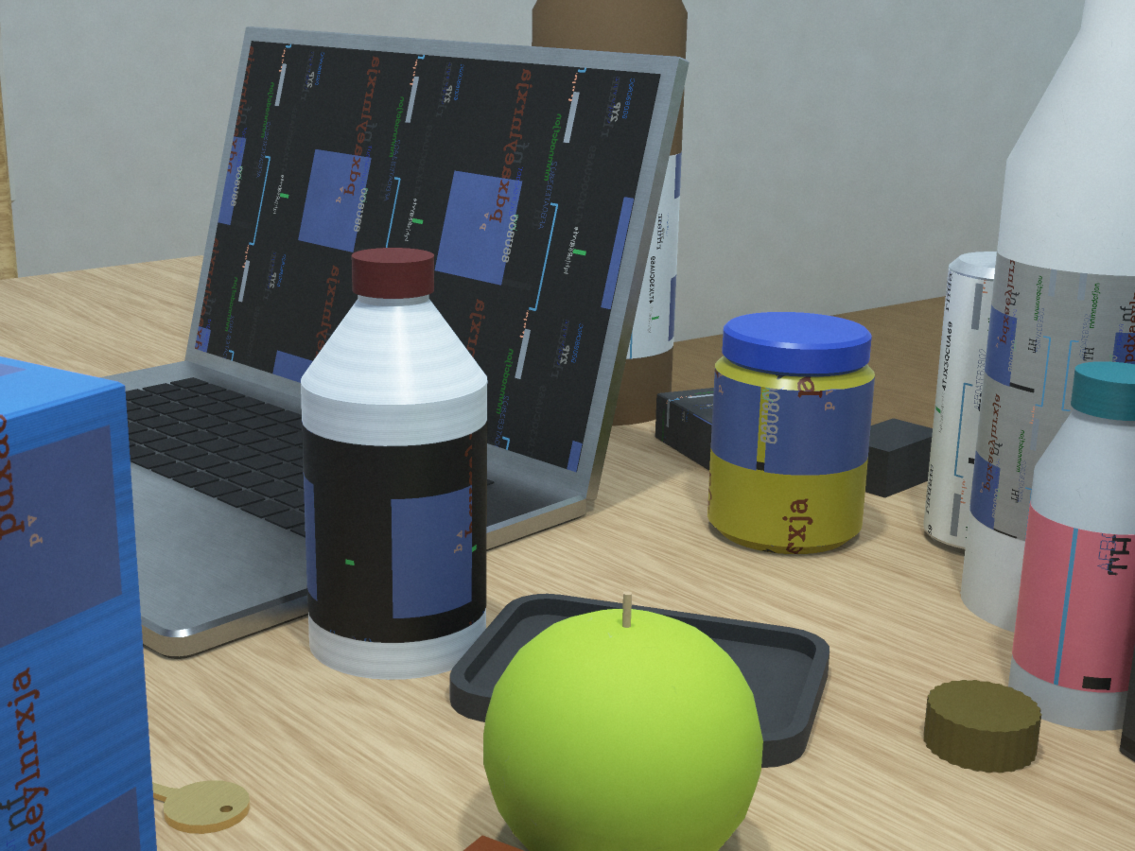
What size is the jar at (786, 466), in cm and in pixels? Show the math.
Actual size ≈ 11.4 cm
Opposite edges: (779, 553), (800, 312)
Apparent size = √((800 - 779)² + (553 - 312)²) = 242 px
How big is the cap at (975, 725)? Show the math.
Actual size ≈ 3.7 cm
Opposite edges: (925, 720), (1038, 732)
Apparent size = √((1038 - 925)² + (732 - 720)²) = 114 px
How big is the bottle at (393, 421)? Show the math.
Actual size ≈ 16.0 cm
Opposite edges: (393, 248), (393, 679)
Apparent size = 679 - 248 = 431 px
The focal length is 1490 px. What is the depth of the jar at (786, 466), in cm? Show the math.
Depth = focal length · actual size / apparent size = 1490 · 11.4 / 242 = 70.2 cm
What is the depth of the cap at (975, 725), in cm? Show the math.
Depth = focal length · actual size / apparent size = 1490 · 3.7 / 114 = 48.4 cm
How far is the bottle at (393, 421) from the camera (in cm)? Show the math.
Depth = focal length · actual size / apparent size = 1490 · 16.0 / 431 = 55.3 cm
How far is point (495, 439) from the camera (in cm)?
76.2
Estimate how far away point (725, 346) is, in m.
0.68
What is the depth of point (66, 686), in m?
0.29
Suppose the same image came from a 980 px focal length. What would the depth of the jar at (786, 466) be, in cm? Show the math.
Depth = focal length · actual size / apparent size = 980 · 11.4 / 242 = 46.2 cm
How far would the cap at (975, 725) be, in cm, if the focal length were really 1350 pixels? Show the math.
Depth = focal length · actual size / apparent size = 1350 · 3.7 / 114 = 43.8 cm
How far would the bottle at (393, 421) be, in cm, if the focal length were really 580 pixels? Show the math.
Depth = focal length · actual size / apparent size = 580 · 16.0 / 431 = 21.5 cm
